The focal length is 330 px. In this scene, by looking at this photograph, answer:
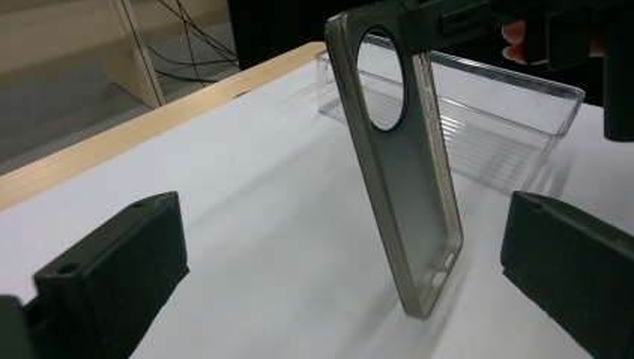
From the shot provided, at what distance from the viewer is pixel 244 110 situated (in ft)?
1.412

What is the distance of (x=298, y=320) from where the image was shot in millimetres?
226

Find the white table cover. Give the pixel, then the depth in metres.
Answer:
(247, 185), 0.326 metres

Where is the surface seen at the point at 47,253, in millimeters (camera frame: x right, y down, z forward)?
(-222, 61, 266)

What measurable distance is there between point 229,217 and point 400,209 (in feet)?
0.565

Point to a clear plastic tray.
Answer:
(486,117)

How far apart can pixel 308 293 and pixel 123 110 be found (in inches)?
72.84

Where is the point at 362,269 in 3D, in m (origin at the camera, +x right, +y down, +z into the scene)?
(0.036, 0.071, 0.256)

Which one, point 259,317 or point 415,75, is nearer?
point 415,75

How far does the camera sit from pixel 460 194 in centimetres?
31.7

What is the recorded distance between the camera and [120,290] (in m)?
0.063

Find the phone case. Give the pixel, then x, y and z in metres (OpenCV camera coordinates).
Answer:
(401, 185), at (0.048, 0.003, 0.183)

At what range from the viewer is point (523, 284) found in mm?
86

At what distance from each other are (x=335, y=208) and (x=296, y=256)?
6.3 centimetres

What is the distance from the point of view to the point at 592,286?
68 millimetres

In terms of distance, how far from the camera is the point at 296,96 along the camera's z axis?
0.455m

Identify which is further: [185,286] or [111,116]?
[111,116]

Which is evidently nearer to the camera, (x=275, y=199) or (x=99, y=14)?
(x=275, y=199)

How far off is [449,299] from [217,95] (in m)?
0.424

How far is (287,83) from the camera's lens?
485mm
